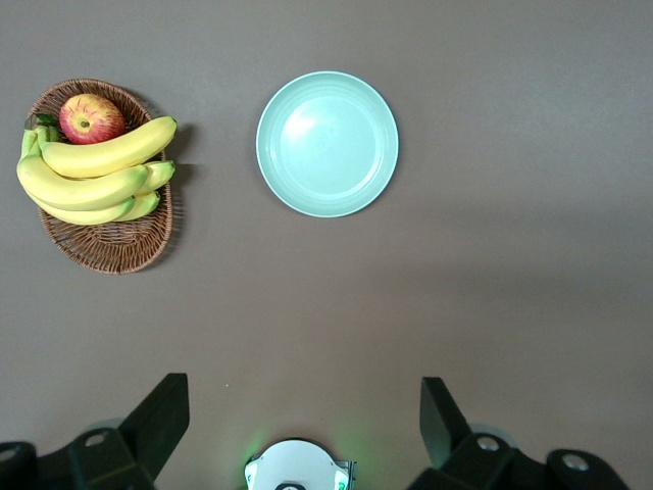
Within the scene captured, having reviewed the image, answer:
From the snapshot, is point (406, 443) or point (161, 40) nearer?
point (161, 40)

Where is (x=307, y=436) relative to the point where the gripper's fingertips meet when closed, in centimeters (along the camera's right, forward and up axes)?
(-2.9, 53.5, -27.0)

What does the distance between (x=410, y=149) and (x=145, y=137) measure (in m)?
0.361

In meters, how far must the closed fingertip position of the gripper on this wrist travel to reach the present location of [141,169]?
0.452

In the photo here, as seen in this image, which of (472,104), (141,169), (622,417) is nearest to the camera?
(141,169)

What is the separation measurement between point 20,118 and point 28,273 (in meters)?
0.244

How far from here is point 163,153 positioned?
553 mm

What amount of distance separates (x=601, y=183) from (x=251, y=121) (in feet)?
1.690

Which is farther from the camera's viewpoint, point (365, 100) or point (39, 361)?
point (39, 361)

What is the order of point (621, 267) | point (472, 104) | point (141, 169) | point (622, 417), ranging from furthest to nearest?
point (622, 417)
point (621, 267)
point (472, 104)
point (141, 169)

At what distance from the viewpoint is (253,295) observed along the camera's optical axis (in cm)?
63.7

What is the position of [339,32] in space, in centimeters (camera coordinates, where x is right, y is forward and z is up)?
(1.3, 53.4, 29.5)

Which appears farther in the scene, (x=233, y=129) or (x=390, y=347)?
(x=390, y=347)

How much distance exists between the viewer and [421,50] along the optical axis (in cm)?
53.6

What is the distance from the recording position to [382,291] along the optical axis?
0.625 m

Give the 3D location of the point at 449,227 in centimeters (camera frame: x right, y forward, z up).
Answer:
(18.0, 59.5, 3.3)

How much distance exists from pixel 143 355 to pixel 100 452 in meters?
0.644

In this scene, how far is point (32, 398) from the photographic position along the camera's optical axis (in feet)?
2.314

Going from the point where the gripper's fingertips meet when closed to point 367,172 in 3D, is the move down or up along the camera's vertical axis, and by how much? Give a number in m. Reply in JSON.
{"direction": "up", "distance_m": 0.174}

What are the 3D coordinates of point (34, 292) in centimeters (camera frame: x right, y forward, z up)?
(-49.2, 65.3, -7.2)

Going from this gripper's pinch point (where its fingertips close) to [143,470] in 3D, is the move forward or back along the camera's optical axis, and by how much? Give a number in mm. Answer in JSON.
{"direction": "back", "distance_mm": 76}

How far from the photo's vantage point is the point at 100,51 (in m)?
0.552

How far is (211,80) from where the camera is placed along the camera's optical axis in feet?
1.826

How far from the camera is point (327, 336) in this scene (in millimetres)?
649

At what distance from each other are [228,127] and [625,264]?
24.94 inches

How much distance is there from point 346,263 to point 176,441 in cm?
48.7

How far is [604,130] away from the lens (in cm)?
55.2
